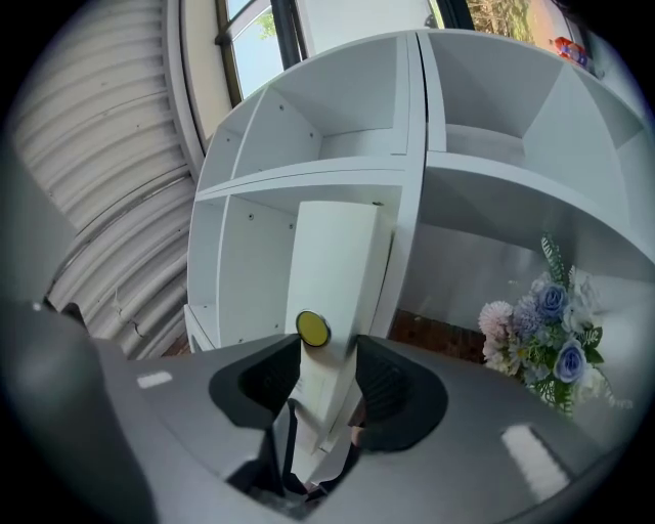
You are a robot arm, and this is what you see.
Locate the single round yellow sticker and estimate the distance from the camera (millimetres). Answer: column 312, row 328, 98 mm
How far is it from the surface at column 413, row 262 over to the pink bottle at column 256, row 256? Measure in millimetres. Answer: No pink bottle in view, so I can't say.
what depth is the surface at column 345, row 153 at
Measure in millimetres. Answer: The depth is 391 mm.
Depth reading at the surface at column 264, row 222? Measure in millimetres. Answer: 336 mm.
